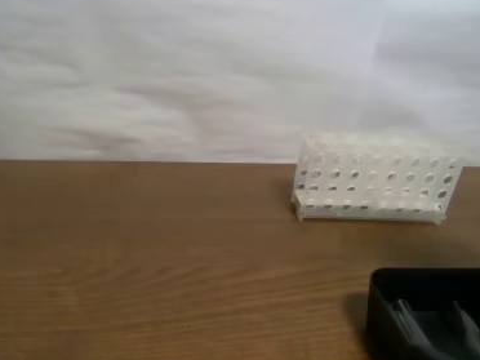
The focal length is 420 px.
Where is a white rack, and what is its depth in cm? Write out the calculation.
Position in the image: (364, 180)
Endpoints: (296, 176), (457, 179)
Apparent size = √((457 − 296)² + (179 − 176)²) = 161 px
Actual size ≈ 18.0 cm
Depth = focal length × actual size / apparent size = 420 × 18.0 / 161 = 47.0 cm
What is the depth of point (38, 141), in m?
0.63
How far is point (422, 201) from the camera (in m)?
0.48
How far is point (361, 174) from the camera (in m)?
0.47
